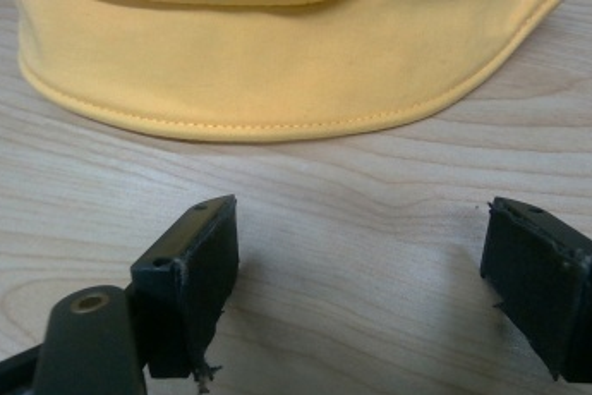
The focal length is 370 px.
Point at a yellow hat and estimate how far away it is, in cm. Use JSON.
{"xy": [229, 71], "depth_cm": 12.2}
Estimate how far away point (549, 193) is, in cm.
11.8
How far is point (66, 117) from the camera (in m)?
0.134
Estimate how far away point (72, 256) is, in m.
0.108
